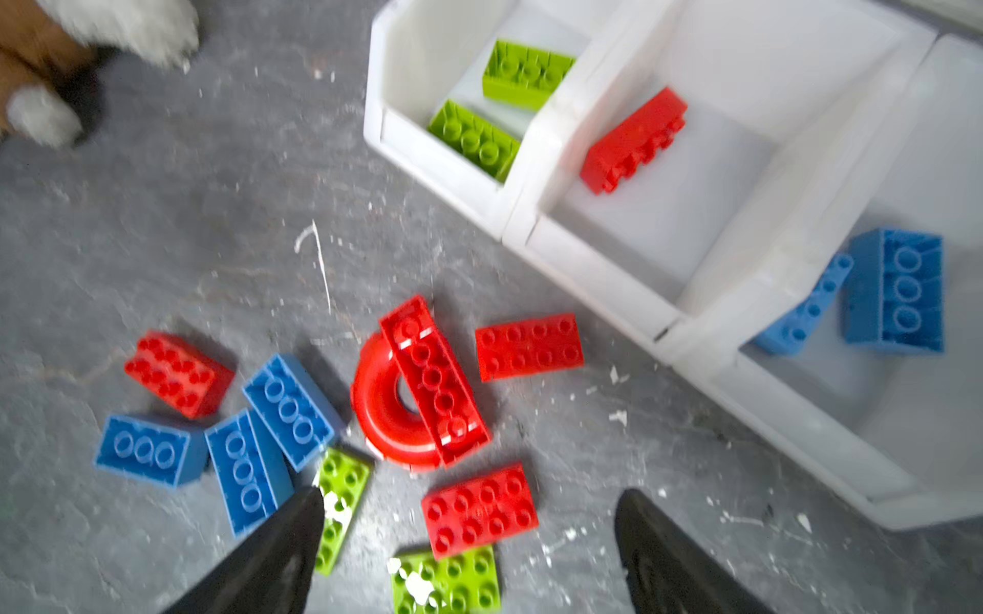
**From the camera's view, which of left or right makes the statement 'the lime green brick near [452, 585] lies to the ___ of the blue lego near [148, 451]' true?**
right

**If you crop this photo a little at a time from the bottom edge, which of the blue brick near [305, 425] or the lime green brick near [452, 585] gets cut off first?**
the lime green brick

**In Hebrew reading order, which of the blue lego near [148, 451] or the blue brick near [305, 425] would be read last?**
the blue lego

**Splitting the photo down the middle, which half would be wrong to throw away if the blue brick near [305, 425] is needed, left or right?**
left

